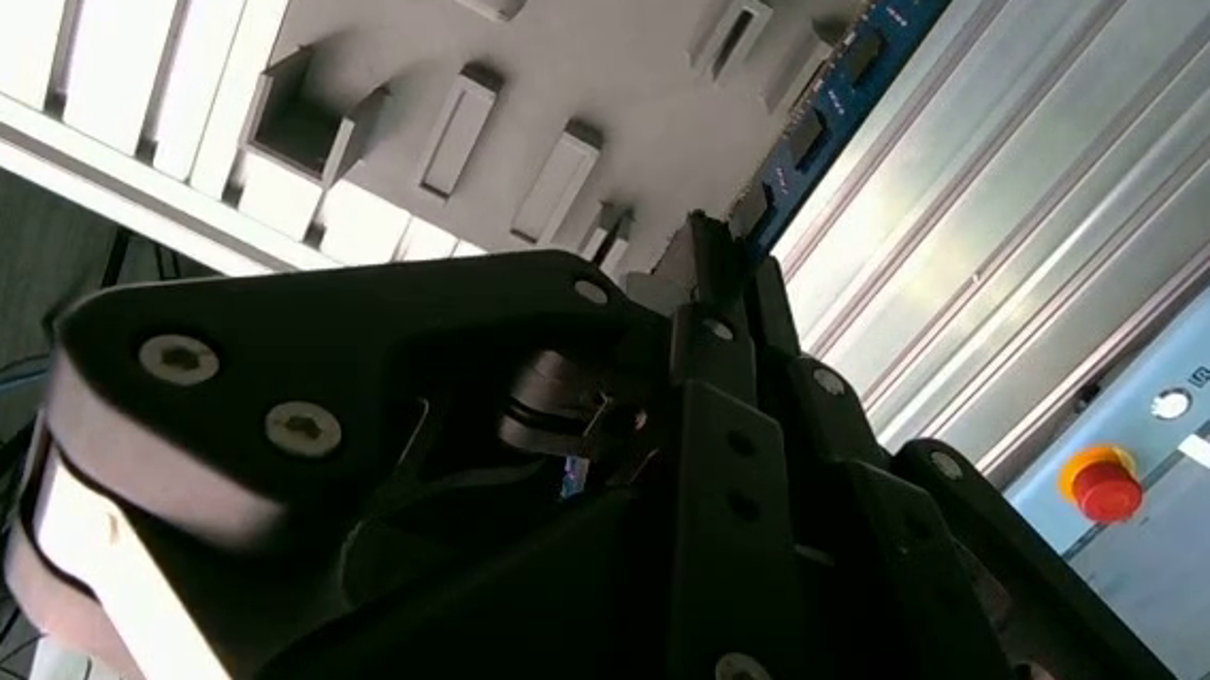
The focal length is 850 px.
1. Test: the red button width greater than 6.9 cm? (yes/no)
no
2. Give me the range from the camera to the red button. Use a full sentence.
Along the camera's viewing axis, the red button is 39.1 cm out.
